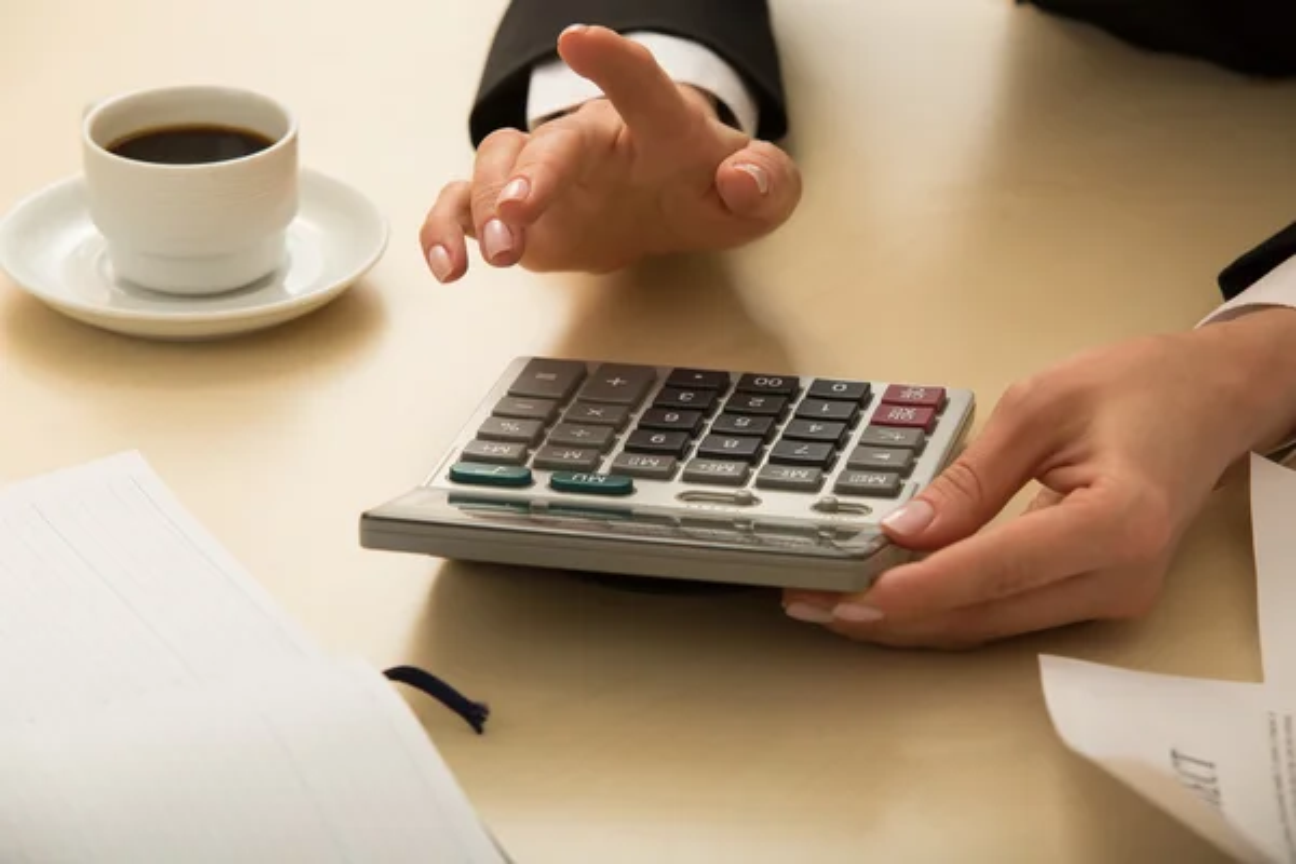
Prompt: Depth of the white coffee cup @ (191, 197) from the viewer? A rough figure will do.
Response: 99 cm

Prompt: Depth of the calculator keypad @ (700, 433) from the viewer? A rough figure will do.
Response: 90 cm

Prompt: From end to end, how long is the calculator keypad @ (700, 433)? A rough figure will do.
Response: 13 cm

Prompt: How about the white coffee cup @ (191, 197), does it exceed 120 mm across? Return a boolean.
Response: false

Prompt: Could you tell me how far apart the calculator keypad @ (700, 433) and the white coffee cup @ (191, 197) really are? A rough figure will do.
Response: 20 cm

